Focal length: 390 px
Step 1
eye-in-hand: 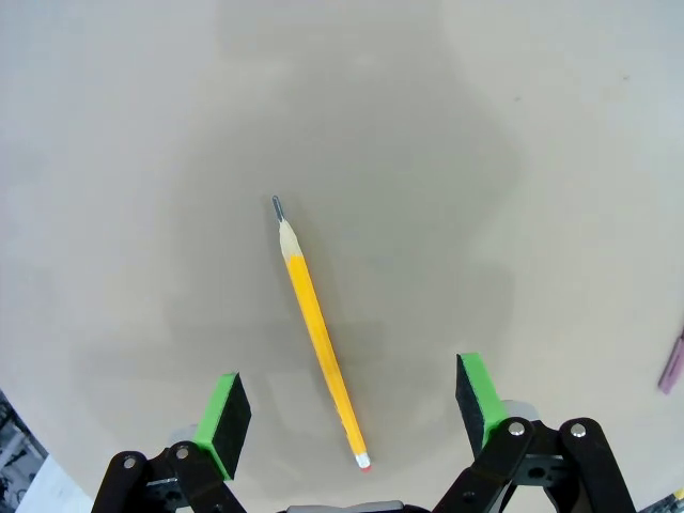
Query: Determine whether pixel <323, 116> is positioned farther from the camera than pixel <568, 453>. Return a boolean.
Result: True
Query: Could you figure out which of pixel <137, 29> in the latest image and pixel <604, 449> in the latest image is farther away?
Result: Pixel <137, 29> in the latest image
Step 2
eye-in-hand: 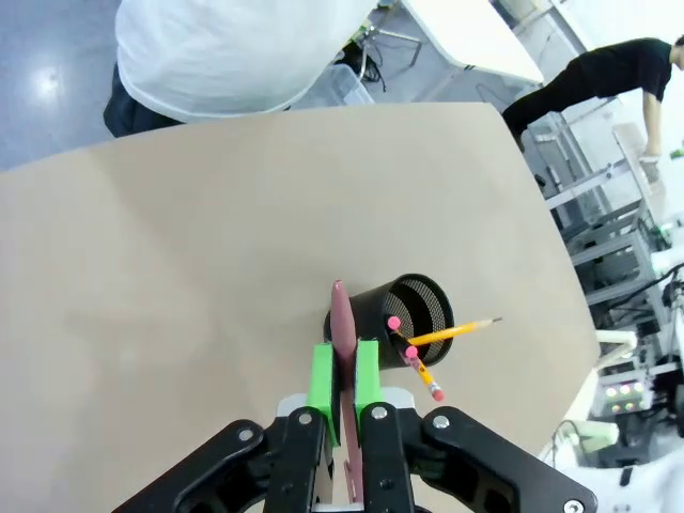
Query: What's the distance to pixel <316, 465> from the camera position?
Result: 88 mm
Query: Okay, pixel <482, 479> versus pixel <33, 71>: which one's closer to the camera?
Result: Pixel <482, 479>
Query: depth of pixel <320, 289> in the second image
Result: 399 mm
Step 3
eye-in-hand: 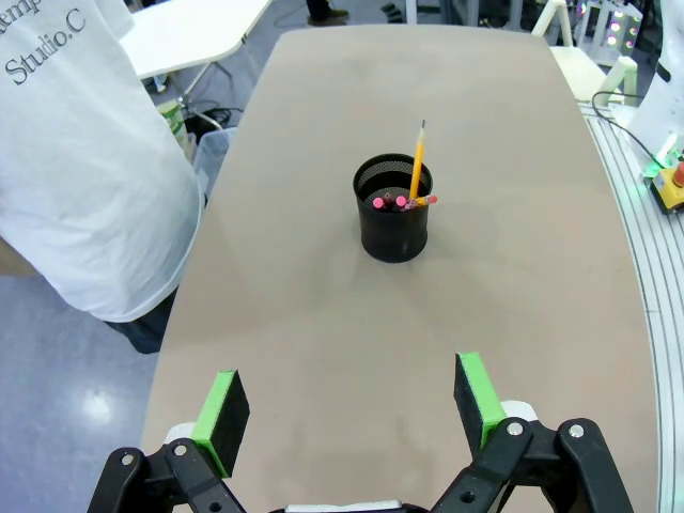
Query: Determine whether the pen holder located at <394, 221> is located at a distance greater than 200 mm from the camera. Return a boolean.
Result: True
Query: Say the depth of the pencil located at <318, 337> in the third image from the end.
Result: 162 mm
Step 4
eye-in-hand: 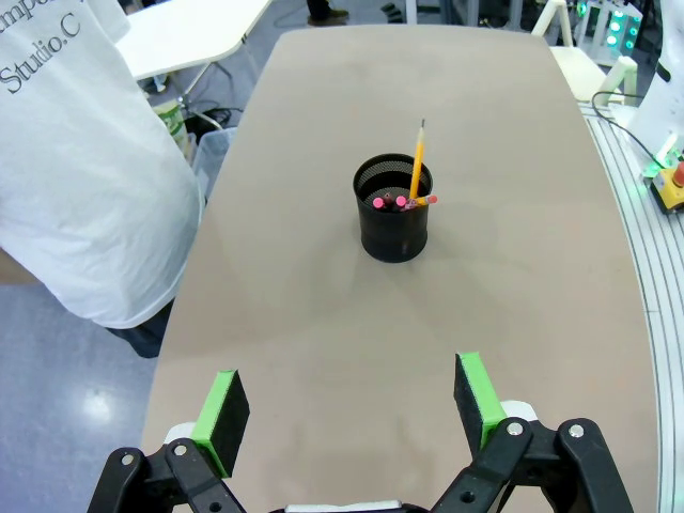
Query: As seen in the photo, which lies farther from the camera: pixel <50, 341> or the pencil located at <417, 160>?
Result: Pixel <50, 341>
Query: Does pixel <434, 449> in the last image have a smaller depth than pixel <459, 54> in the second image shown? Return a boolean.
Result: True
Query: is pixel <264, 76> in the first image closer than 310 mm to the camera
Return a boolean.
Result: True
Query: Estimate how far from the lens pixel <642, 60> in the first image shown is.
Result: 115 mm
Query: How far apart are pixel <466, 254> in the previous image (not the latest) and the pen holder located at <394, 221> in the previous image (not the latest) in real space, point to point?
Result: 124 mm
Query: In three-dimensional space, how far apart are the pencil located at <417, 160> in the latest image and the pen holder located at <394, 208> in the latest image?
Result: 55 mm
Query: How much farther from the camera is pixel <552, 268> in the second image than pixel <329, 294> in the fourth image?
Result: 222 mm
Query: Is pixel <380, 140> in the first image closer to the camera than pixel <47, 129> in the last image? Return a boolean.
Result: True
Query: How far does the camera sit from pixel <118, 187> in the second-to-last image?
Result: 457 mm
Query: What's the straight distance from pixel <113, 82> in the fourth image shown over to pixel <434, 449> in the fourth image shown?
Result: 596 mm
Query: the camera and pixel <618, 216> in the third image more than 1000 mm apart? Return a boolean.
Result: False
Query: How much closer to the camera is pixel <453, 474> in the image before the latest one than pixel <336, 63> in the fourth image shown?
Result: 352 mm
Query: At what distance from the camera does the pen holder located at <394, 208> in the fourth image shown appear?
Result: 377 mm
